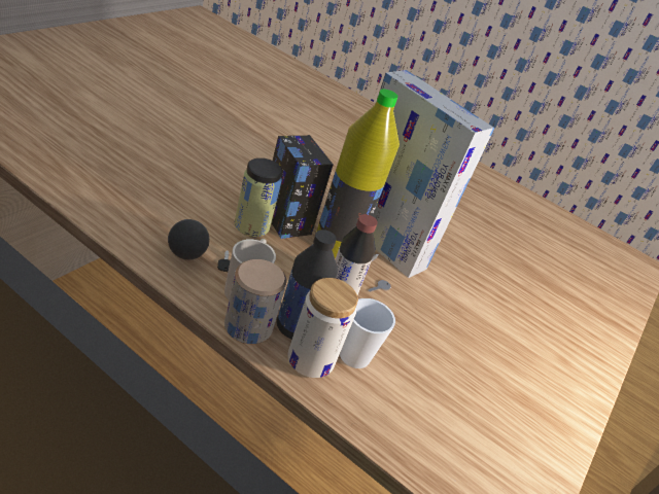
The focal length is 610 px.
(1) How far is the jar @ (257,197) from me, looking through this camera in millimetres? Reply in plain English.
Solution: The depth is 1032 mm.
(2) Please compute the straight-line distance between the cup @ (365,340) and the bottle @ (356,252). Measure in millimetres. Reply in plain English.
Solution: About 145 mm apart.
(3) How far away from the viewer does the spot at (274,492) sit in millimetres? Reply in plain English.
Solution: The spot at (274,492) sits about 294 mm away.
